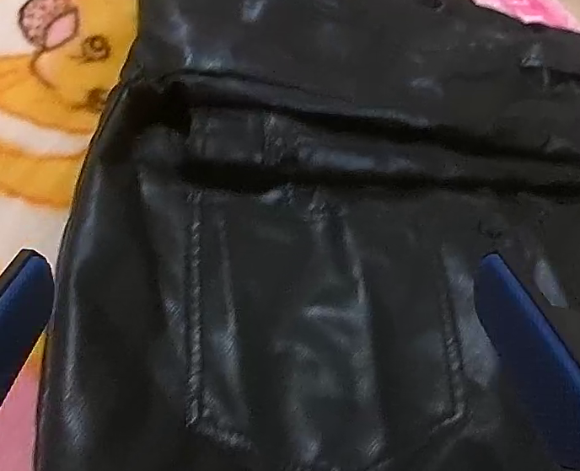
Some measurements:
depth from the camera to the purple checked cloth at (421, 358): not visible
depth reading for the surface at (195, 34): 29.0 centimeters
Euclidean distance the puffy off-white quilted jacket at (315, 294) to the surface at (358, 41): not in frame
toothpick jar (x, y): can't see any toothpick jar
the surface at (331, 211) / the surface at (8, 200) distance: 17.0 centimeters
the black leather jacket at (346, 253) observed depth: 26.4 centimeters
